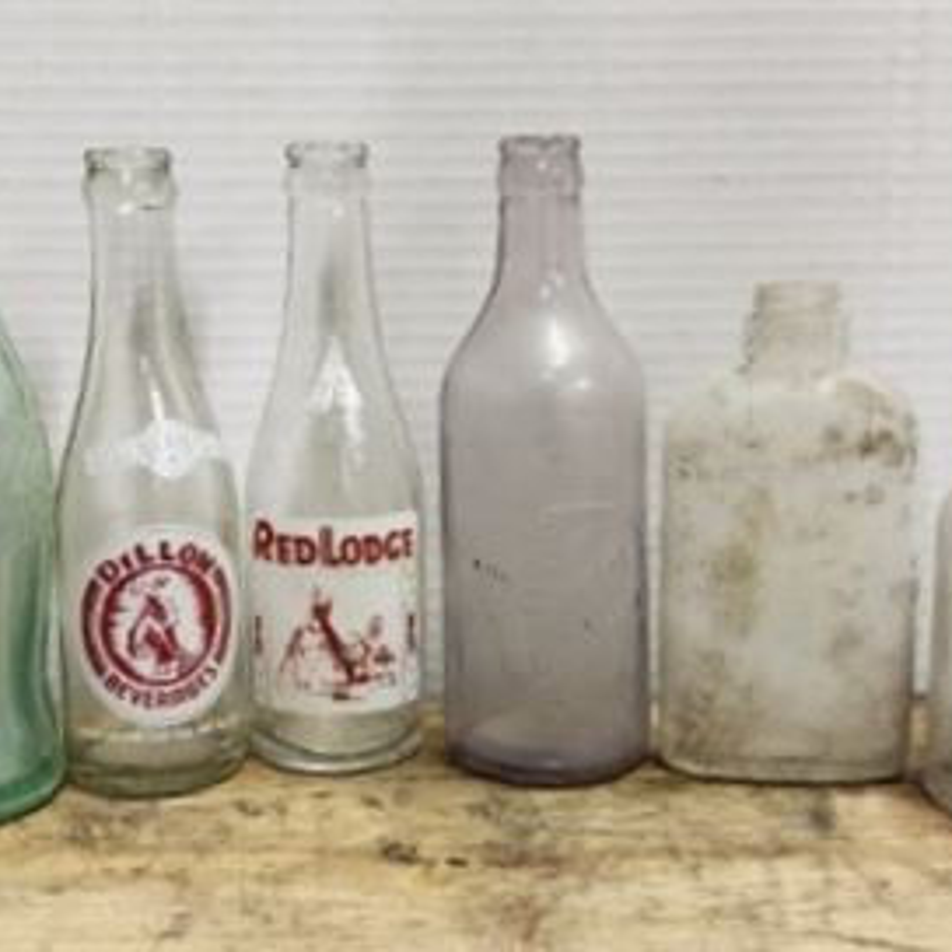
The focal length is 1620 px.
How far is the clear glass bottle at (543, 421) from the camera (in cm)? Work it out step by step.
Opposite edges: (547, 135), (543, 783)
Real size ~ 26.2 cm
Size in pixels = sqrt((547 - 543)**2 + (783 - 135)**2) = 648 px
Depth = focal length * real size / size in pixels = 1620 * 26.2 / 648 = 65.5 cm
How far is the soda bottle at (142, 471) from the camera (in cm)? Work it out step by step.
Opposite edges: (129, 145), (158, 797)
Real size ~ 26.0 cm
Size in pixels = sqrt((158 - 129)**2 + (797 - 145)**2) = 653 px
Depth = focal length * real size / size in pixels = 1620 * 26.0 / 653 = 64.5 cm
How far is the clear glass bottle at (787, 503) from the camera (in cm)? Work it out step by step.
Opposite edges: (787, 282), (787, 783)
Real size ~ 19.9 cm
Size in pixels = 783 - 282 = 501 px
Depth = focal length * real size / size in pixels = 1620 * 19.9 / 501 = 64.3 cm
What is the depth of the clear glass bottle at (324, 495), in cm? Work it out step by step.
Opposite edges: (336, 142), (332, 772)
Real size ~ 25.9 cm
Size in pixels = sqrt((336 - 332)**2 + (772 - 142)**2) = 630 px
Depth = focal length * real size / size in pixels = 1620 * 25.9 / 630 = 66.6 cm
